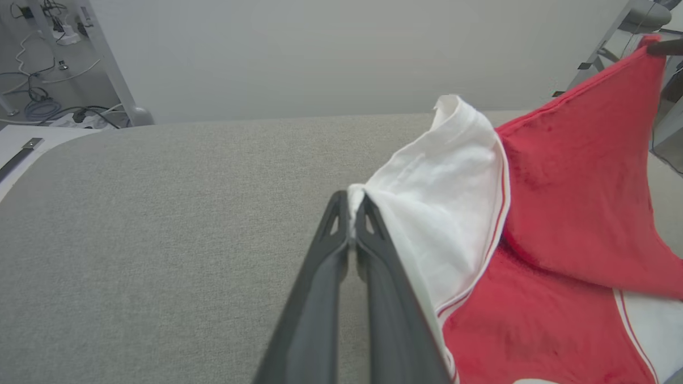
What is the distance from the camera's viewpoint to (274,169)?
14.10 inches

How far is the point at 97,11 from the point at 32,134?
1.342ft

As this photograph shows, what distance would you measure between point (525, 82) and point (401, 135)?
561mm

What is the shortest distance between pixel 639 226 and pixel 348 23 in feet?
1.823

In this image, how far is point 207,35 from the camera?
0.525 meters

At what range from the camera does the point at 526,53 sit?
26.55 inches

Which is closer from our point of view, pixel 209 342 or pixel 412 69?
pixel 209 342

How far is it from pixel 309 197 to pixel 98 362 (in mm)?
236

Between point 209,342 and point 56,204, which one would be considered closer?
point 209,342

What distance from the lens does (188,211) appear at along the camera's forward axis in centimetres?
30.5

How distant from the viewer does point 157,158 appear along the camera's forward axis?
357mm

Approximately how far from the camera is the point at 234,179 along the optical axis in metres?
0.340

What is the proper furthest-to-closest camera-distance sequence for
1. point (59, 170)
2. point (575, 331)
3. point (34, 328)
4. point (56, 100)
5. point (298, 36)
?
point (56, 100) → point (298, 36) → point (59, 170) → point (575, 331) → point (34, 328)

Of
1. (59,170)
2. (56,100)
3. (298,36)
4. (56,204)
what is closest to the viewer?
(56,204)

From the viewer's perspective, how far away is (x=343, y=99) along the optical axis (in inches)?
27.25

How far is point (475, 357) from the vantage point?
237 millimetres

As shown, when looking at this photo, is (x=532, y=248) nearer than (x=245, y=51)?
Yes

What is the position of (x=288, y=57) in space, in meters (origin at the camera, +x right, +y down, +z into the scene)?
(-0.115, -0.294, 0.586)

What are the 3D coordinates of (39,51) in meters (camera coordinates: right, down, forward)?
(-1.470, -0.684, 1.216)

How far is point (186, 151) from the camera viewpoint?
37.0cm

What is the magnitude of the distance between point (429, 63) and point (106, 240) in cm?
69.3

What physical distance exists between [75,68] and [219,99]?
3.558 feet

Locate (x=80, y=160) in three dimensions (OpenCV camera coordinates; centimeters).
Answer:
(-35.1, -4.2, 35.4)
